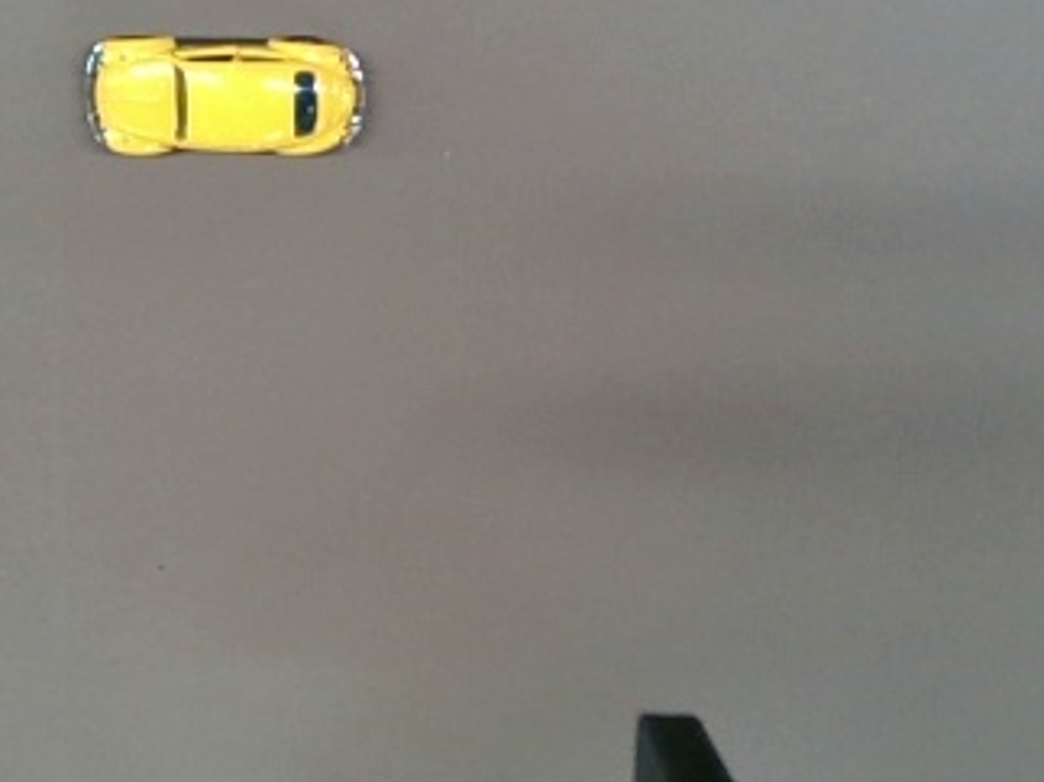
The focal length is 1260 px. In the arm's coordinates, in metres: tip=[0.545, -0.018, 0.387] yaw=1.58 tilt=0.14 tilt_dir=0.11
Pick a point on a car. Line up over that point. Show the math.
Car: pixel (163, 95)
Spot straight below the gripper: (311, 195)
Gap right in the picture ~ -0.058 m
Gap up in the picture ~ 0.048 m
Picture right, in the arm's axes = (cos(yaw), sin(yaw)) = (cos(1.58), sin(1.58)) = (-0.009, 1.000)
Picture up, in the arm's axes = (-sin(yaw), cos(yaw)) = (-1.000, -0.009)
Move = gap right * picture right + gap up * picture up = -0.058 * (-0.009, 1.000) + 0.048 * (-1.000, -0.009) = (-0.047, -0.058) m
Goal = tip + move = (0.545, -0.018) + (-0.047, -0.058) = (0.498, -0.076) m
Length of the move = sqrt((-0.047)**2 + (-0.058)**2) = 0.075 m
Lined up already (within 0.02 m)? 0.075 >= 0.02, so no
